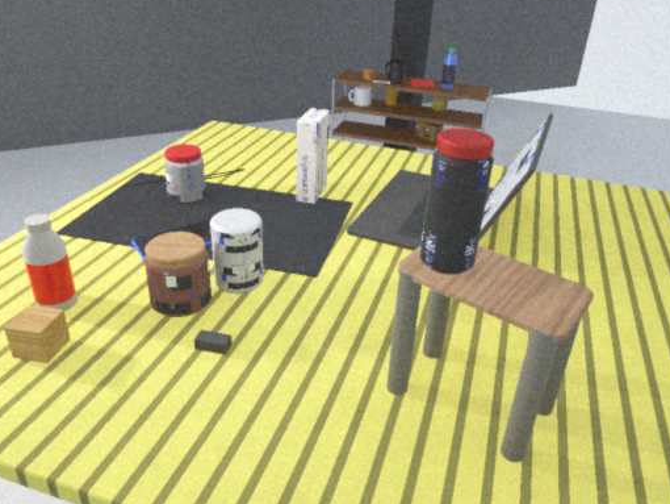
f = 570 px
proximity winner the block at (213, 342) vs the point at (520, 325):
point at (520, 325)
the jar at (456, 199)/the box at (312, 154) farther from lens:
box
the point at (204, 279)-to-point at (388, 219) depth gap (centimetres):
26.3
range the can at (237, 250) to the point at (506, 446) (centimetres):
43.7
dist the jar at (456, 199) to the box at (312, 154) (centimetres):
56.1
farther-by the can at (237, 250) vs the point at (506, 446) (centimetres):
20.5
the point at (382, 325) depth from viewpoint (centimetres):
80.9
the point at (520, 325) to the block at (213, 342) dist (centimetres):
39.0
